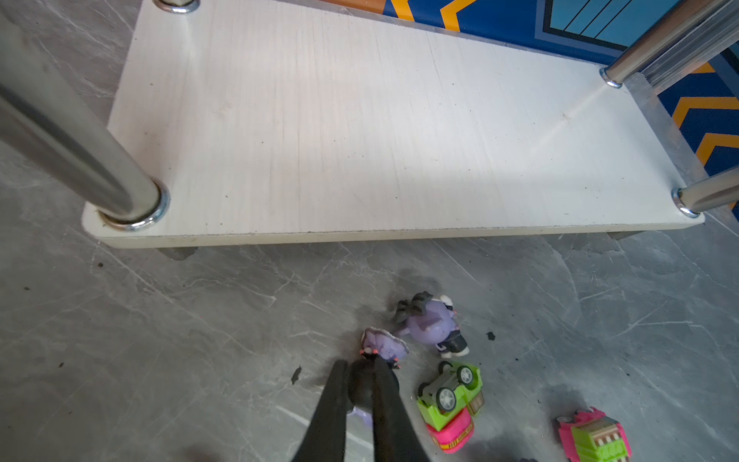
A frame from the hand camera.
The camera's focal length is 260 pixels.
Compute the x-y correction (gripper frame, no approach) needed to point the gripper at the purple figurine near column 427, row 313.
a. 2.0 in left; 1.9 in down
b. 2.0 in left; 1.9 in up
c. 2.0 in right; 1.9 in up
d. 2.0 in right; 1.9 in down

d.

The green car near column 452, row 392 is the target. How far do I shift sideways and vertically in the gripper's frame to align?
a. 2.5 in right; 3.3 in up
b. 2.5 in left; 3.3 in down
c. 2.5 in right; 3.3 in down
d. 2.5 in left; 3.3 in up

c.

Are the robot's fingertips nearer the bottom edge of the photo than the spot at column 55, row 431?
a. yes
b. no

b.

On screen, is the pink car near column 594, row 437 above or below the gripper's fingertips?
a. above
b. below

b.

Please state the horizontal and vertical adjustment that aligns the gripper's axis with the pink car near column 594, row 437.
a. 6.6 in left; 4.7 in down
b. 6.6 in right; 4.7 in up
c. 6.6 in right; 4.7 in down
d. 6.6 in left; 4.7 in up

c.

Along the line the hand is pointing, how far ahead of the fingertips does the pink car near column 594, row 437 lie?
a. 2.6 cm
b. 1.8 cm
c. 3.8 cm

c.

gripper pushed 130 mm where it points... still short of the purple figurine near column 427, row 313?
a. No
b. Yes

a.

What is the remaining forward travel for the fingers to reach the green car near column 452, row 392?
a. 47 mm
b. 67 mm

a.

